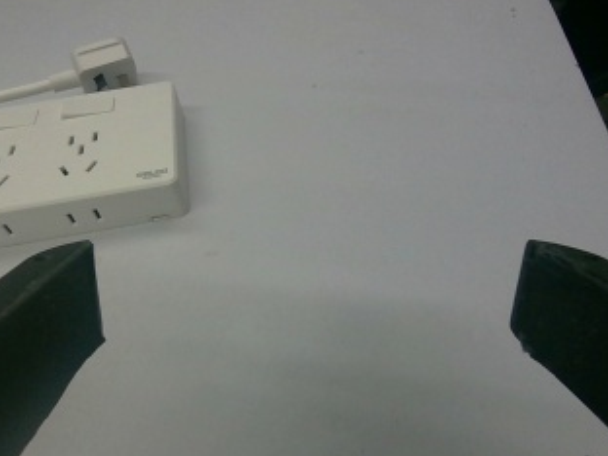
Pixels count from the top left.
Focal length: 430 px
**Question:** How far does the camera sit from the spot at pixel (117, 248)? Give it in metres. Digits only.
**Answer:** 0.202

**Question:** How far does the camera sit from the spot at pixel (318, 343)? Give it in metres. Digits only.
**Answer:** 0.175

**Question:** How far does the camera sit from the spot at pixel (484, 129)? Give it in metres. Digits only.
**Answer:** 0.258

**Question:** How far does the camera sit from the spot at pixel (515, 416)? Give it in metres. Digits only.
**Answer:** 0.160

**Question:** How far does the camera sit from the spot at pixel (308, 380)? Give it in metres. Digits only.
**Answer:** 0.165

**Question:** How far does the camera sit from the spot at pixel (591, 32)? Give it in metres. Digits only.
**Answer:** 1.409

